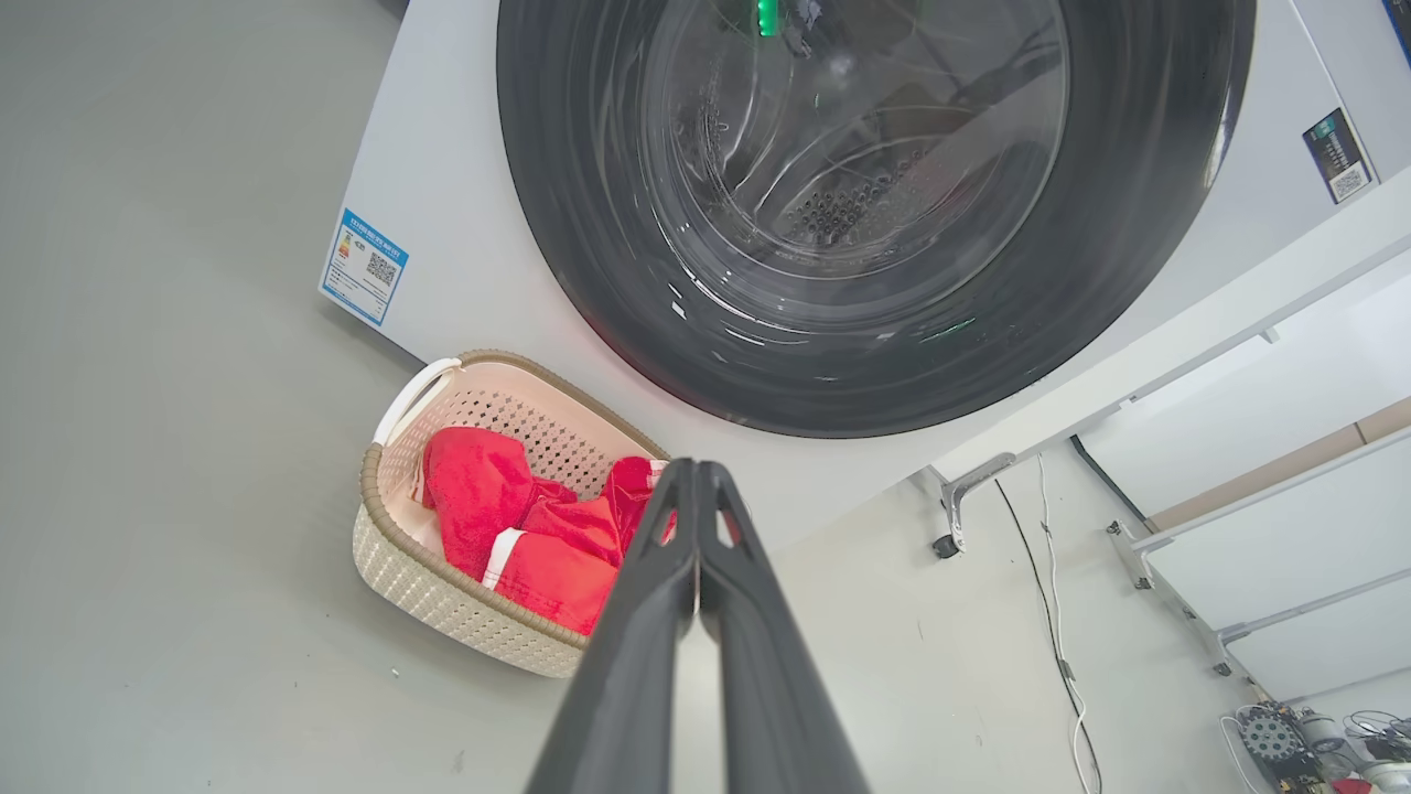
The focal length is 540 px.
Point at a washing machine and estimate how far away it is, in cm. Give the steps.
Location: (820, 216)
Endpoints: (321, 272), (1243, 272)
Size in pixels = 1243 - 321 = 922 px
Actual size ≈ 77.2 cm
Depth = focal length × actual size / size in pixels = 540 × 77.2 / 922 = 45.2 cm
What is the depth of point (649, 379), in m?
0.487
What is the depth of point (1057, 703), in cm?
114.1
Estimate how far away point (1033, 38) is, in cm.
33.3
